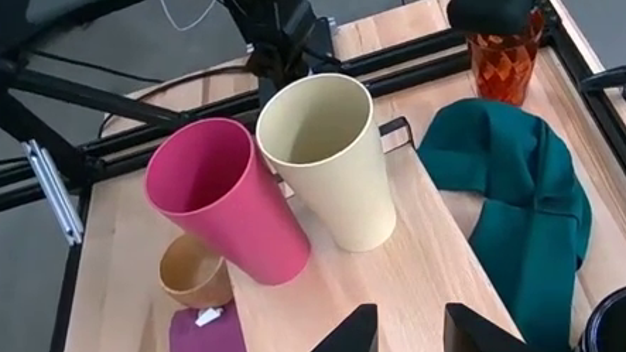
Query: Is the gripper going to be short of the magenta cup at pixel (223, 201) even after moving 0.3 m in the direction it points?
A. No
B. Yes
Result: A. No
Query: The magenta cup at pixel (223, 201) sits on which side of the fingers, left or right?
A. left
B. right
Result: A. left
